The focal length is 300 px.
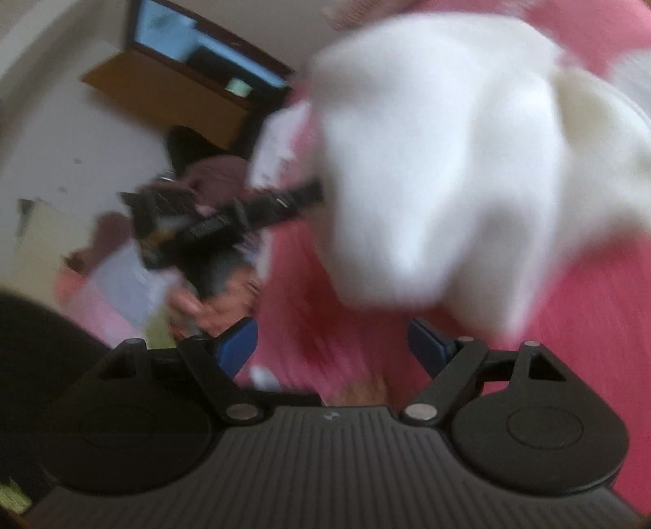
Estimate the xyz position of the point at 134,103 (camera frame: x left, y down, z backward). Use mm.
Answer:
(1697, -1302, -2016)

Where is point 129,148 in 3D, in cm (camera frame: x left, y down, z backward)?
(169.2, -89.0, -207.1)

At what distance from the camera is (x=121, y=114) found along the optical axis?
6.649 feet

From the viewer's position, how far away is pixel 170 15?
1708mm

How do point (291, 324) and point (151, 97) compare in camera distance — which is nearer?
point (291, 324)

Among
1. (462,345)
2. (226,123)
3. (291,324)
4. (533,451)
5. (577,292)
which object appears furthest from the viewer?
(226,123)

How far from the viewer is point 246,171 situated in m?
0.995

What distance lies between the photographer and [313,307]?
421 mm

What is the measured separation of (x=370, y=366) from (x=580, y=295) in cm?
22.0

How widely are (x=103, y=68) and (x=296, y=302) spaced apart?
2998 millimetres

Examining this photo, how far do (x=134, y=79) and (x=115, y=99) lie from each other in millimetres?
271

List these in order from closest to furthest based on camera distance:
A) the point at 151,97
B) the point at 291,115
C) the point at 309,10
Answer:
the point at 291,115
the point at 309,10
the point at 151,97

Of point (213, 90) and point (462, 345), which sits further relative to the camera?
point (213, 90)

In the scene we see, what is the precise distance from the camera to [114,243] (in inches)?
25.57

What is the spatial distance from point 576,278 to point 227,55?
2.832 m

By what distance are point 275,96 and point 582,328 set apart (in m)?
1.326

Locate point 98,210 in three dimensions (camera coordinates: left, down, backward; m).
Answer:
(1.811, -0.331, -1.868)

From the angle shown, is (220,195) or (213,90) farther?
(213,90)

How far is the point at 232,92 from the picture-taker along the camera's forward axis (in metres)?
2.590

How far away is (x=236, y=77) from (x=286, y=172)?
234.7 cm

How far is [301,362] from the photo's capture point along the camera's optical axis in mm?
403

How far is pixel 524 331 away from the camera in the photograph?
0.582 ft

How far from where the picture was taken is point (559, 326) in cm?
15.6
